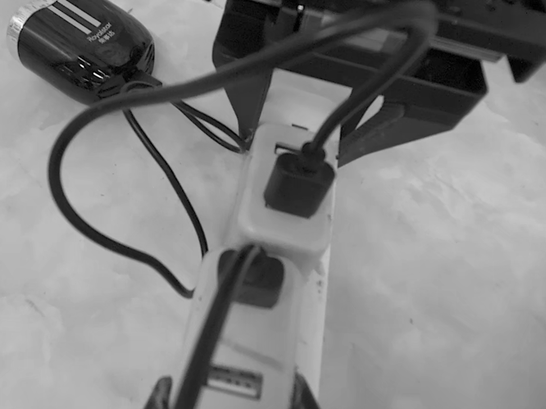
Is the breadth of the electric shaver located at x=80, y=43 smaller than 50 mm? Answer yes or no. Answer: no
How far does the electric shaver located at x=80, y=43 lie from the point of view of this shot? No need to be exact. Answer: It's 190 mm away.
